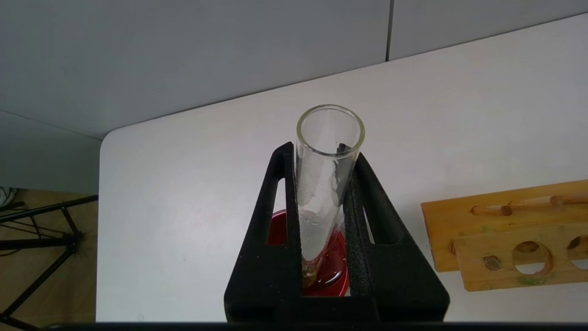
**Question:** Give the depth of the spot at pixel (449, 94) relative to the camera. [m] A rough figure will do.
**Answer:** 0.31 m.

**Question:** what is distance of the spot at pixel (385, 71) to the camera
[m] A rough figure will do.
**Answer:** 0.33 m.

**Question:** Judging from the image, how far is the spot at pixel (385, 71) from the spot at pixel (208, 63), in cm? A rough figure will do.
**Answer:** 19 cm.

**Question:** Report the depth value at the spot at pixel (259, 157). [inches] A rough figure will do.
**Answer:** 14 in.

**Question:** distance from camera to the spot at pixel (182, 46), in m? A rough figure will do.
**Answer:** 0.26 m.

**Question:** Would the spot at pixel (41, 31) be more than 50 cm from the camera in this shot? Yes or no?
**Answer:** No.

